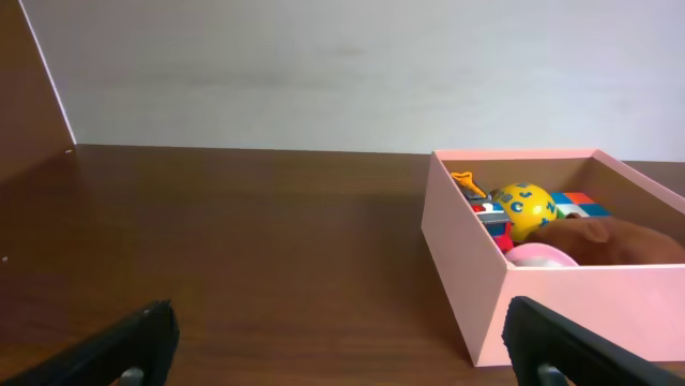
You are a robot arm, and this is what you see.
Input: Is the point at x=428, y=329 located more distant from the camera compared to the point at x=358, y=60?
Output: no
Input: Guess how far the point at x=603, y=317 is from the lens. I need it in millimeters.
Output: 229
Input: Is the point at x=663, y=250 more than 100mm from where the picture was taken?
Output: yes
